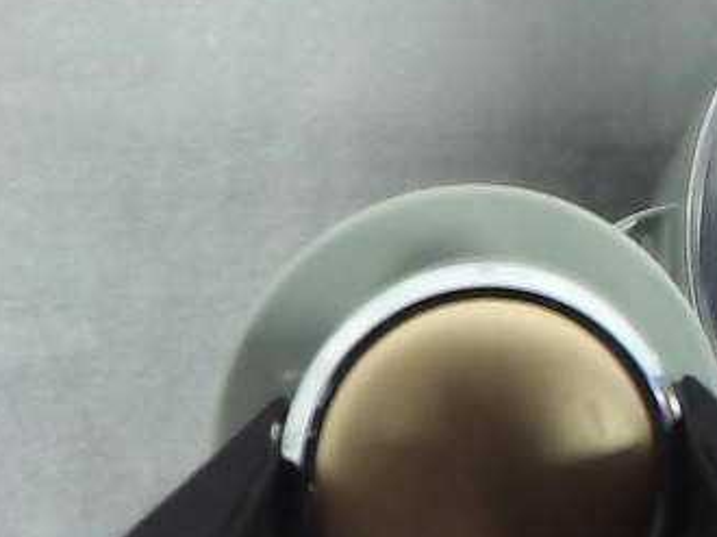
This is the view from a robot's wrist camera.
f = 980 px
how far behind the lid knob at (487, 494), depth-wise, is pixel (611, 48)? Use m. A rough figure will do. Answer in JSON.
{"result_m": 0.35}
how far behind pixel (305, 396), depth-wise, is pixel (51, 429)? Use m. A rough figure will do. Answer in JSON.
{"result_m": 0.35}
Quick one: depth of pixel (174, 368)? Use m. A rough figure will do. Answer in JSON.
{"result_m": 0.46}
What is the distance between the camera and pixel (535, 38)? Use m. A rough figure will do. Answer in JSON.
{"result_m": 0.46}
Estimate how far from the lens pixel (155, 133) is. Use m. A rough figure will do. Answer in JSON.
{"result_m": 0.49}
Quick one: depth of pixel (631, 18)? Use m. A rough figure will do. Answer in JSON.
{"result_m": 0.46}
